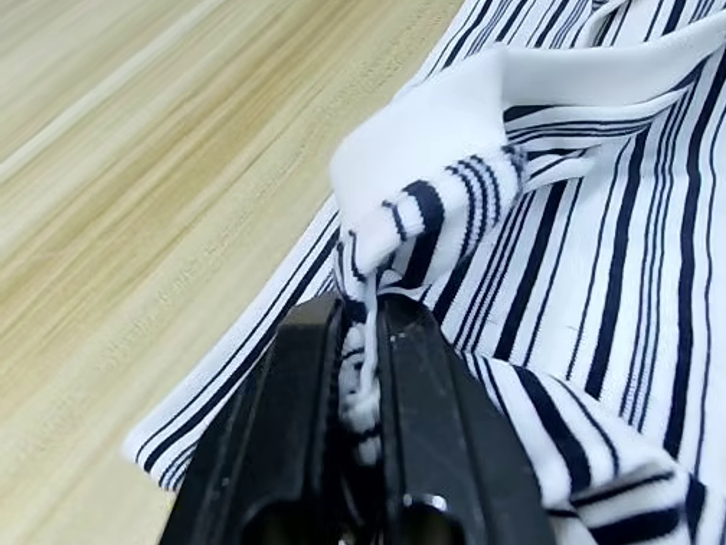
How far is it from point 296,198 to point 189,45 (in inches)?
6.75

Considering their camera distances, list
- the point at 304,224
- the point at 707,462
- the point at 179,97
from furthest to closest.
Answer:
1. the point at 179,97
2. the point at 304,224
3. the point at 707,462

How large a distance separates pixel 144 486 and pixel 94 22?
359 millimetres

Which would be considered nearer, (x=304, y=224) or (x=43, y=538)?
(x=43, y=538)

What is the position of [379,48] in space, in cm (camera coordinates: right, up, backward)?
(0.9, 12.3, -24.2)

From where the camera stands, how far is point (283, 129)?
0.222 meters

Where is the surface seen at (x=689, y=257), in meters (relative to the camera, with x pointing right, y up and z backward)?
(0.094, 0.004, -0.123)

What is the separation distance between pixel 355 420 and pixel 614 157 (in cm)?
12.2

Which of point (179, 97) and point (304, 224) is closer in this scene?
point (304, 224)

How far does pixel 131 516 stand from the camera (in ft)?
0.427

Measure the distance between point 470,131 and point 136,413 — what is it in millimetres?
140

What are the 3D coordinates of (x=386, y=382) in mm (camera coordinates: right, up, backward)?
(4, -16, -64)

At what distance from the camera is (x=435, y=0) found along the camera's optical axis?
25.3 centimetres

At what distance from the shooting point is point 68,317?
0.183m

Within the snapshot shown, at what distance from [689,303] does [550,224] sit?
0.043 meters

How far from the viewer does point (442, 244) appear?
7.7 cm

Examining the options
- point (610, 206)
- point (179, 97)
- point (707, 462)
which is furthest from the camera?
point (179, 97)

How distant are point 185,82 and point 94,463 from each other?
214mm

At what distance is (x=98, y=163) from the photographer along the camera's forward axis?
237 mm

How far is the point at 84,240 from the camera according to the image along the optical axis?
0.679 ft

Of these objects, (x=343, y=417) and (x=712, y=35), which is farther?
(x=712, y=35)

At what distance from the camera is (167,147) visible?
234 millimetres

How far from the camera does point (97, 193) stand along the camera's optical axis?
0.732 feet
